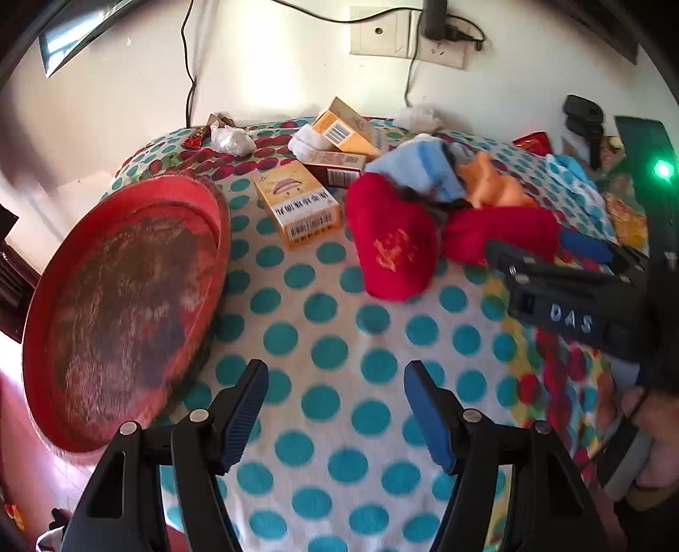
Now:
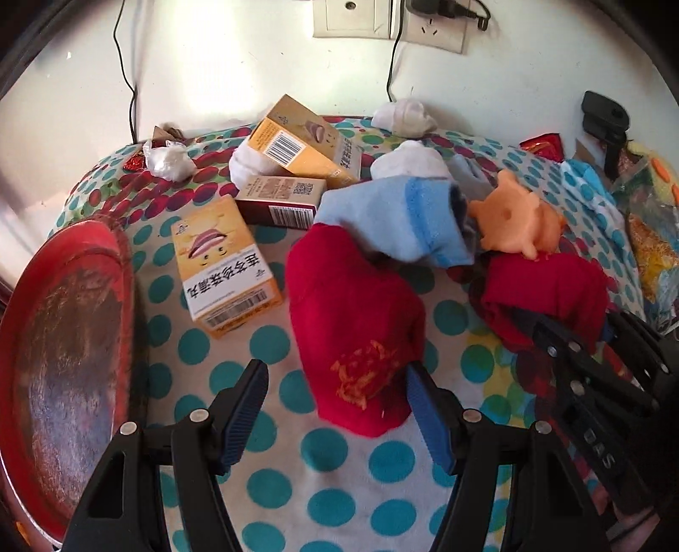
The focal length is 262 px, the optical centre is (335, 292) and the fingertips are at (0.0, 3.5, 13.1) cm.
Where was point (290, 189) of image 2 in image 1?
[342, 159]
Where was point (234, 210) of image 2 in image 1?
[304, 169]
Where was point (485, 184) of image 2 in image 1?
[472, 159]
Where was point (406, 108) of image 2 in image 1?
[419, 112]
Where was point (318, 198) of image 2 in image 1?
[362, 165]
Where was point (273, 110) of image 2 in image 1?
[331, 106]
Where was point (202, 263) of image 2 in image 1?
[285, 196]
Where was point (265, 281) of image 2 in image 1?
[333, 206]
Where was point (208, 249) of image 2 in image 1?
[288, 189]
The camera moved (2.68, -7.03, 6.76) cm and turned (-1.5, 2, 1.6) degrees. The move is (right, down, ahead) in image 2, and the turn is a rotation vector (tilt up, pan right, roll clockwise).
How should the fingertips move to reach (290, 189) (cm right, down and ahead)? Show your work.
Same point in image 1: (342, 159)
Lens distortion: too large to triangulate
Estimated depth: about 17.1 cm
Right of the camera: about -3.2 cm
Down from the camera: about -7.3 cm
From the fingertips = (right, down, depth) - fingertips = (-3.2, -7.3, 17.1) - (0.0, 3.5, 13.1) = (-3.2, -10.8, 4.0) cm
Between the fingers? no
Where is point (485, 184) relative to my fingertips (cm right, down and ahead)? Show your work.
Same point in image 1: (472, 159)
Lens distortion: too large to triangulate
Estimated depth: about 15.2 cm
Right of the camera: about 10.7 cm
Down from the camera: about -7.7 cm
From the fingertips = (right, down, depth) - fingertips = (10.7, -7.7, 15.2) - (0.0, 3.5, 13.1) = (10.7, -11.2, 2.1) cm
Between the fingers? no
